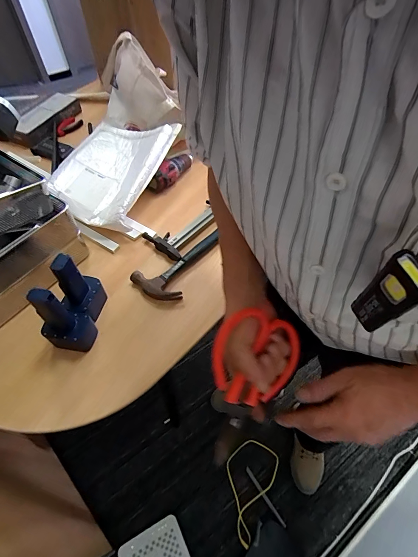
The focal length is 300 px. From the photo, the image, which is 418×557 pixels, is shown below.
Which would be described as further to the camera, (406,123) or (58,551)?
(58,551)

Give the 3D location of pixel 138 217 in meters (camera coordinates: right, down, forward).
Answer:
(-0.167, -0.146, 0.718)

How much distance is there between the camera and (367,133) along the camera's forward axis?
170mm

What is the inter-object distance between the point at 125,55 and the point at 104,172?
1.050ft

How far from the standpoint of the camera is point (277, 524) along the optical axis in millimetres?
977

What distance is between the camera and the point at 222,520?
3.245 ft

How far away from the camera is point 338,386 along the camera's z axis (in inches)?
13.90

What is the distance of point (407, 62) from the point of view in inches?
5.54

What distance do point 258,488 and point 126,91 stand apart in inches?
50.90

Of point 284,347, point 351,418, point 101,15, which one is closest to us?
point 351,418

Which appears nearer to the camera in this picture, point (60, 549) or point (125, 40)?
point (60, 549)

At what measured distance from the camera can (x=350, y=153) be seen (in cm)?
18.1

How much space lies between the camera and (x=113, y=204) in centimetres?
67.6

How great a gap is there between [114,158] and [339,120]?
68.7 centimetres

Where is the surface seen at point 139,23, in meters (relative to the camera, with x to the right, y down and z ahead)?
(-0.206, -0.763, 0.903)

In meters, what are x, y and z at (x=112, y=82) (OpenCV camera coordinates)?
(-0.271, -0.550, 0.846)

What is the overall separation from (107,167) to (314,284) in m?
0.628

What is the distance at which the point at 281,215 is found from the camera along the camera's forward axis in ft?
0.844

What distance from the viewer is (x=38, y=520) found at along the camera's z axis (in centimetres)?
68.8

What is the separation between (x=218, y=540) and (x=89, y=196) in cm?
109.1

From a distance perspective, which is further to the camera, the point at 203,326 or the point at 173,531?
the point at 173,531

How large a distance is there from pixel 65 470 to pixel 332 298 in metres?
1.162

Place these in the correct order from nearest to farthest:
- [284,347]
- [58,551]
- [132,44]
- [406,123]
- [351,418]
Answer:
[406,123] → [351,418] → [284,347] → [58,551] → [132,44]
